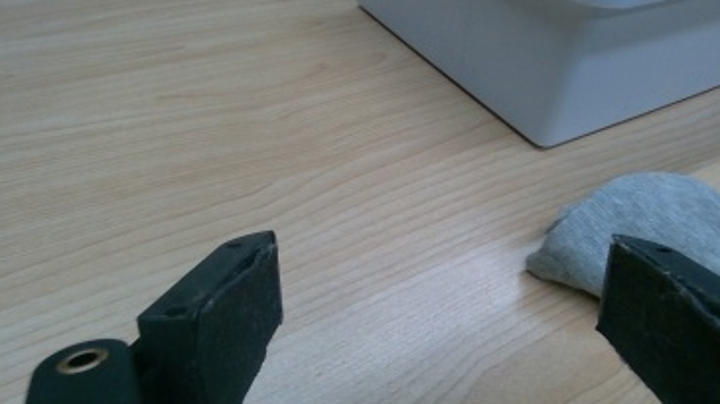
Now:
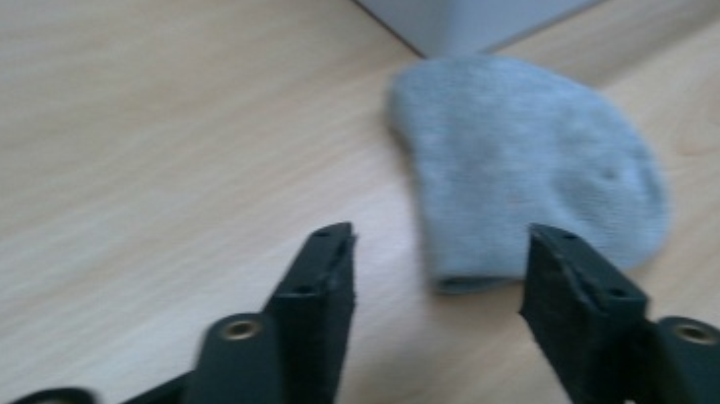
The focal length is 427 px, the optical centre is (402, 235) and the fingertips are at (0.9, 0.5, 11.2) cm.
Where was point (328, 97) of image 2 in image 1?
[444, 162]
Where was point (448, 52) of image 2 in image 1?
[547, 134]
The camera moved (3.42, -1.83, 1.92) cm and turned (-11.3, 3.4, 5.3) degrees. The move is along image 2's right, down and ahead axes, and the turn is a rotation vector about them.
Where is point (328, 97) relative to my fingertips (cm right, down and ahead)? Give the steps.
Match in image 1: (444, 162)
Lens distortion: small
With the camera's turn undone = (444, 162) rotated by (11.3, -3.4, -5.3) degrees = (409, 69)
Parallax in x = 409 − 328 = 81 px
Pixels from centre = 409 − 402 = 7 px
Depth = (focal length × move right − pixels from centre × move ahead) / parallax = (427 × 3.42 − 7 × 1.92) / 81 = (1460.34 − 13.44) / 81 = 1446.9 / 81 = 17.9 cm
Right of the camera = (x − centre x) × depth / focal length = (328 − 402) × 17.9 / 427 = -3.1 cm
Down from the camera = (y − centre y) × depth / focal length = (97 − 235) × 17.9 / 427 = -5.8 cm
Offset = (right, down, depth) − fingertips = (-3.1, -5.8, 17.9) − (0.9, 0.5, 11.2) = (-4.0, -6.3, 6.7) cm
Between the fingers? no
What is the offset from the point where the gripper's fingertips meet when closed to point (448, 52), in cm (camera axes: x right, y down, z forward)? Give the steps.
Match in image 1: (547, 134)
Lens distortion: small
With the camera's turn undone = (547, 134) rotated by (11.3, -3.4, -5.3) degrees = (514, 29)
Parallax in x = 514 − 448 = 66 px
Pixels from centre = 514 − 402 = 112 px
Depth = (focal length × move right − pixels from centre × move ahead) / parallax = (427 × 3.42 − 112 × 1.92) / 66 = (1460.34 − 215.04) / 66 = 1245.3 / 66 = 18.9 cm
Right of the camera = (x − centre x) × depth / focal length = (448 − 402) × 18.9 / 427 = 2.0 cm
Down from the camera = (y − centre y) × depth / focal length = (52 − 235) × 18.9 / 427 = -8.1 cm
Offset = (right, down, depth) − fingertips = (2.0, -8.1, 18.9) − (0.9, 0.5, 11.2) = (1.1, -8.6, 7.7) cm
Between the fingers? no
